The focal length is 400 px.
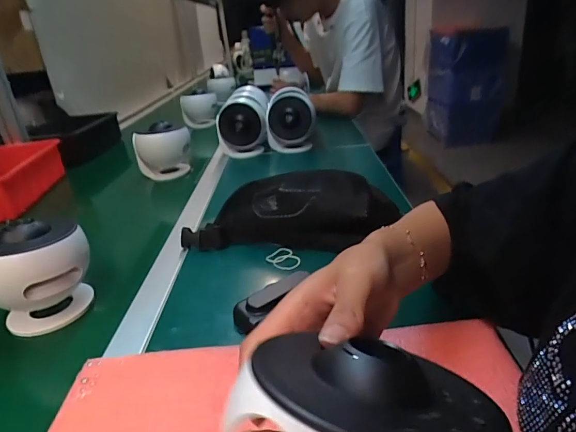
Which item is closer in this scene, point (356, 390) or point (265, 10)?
point (356, 390)

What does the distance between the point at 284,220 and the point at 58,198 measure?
0.714 m

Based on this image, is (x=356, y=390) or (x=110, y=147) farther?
(x=110, y=147)

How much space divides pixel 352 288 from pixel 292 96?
809 mm

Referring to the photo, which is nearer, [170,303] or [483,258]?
[483,258]

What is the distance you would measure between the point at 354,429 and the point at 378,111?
1.295 meters

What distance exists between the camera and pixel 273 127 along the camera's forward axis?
92.5cm

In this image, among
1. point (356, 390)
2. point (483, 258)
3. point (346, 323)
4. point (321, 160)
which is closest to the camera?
point (356, 390)

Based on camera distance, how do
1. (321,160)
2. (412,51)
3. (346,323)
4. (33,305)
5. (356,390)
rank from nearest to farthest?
(356,390)
(346,323)
(33,305)
(321,160)
(412,51)

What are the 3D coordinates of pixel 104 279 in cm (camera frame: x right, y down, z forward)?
(-51.0, 17.7, 110.7)

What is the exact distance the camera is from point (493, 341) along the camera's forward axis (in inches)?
14.09

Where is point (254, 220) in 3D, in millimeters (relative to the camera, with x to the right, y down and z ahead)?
(-50, 7, 610)

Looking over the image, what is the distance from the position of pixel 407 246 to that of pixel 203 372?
20.9 centimetres

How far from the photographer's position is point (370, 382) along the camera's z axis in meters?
0.151

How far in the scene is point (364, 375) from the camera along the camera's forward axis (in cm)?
15.4

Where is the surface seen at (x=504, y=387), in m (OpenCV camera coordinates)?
(0.170, 0.134, 0.313)

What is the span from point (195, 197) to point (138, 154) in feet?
0.774

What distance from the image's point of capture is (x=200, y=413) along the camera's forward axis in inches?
12.55

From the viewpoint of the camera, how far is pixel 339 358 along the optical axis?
6.65 inches

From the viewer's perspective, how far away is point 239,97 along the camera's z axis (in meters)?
0.980

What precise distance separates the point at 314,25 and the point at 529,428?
3.813ft

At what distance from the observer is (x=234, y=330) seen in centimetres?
41.5

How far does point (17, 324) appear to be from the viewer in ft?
1.483
